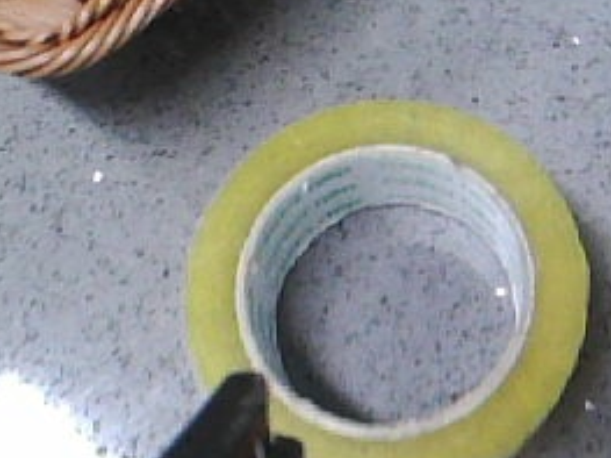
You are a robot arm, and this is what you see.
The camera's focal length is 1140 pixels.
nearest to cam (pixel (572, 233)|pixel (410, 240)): Pixel (572, 233).
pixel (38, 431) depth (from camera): 36 centimeters.
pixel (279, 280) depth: 36 centimeters.
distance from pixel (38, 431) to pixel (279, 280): 8 centimeters.
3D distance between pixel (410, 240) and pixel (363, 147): 5 centimeters.
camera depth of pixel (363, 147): 32 centimeters.
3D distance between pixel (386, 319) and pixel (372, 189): 4 centimeters.
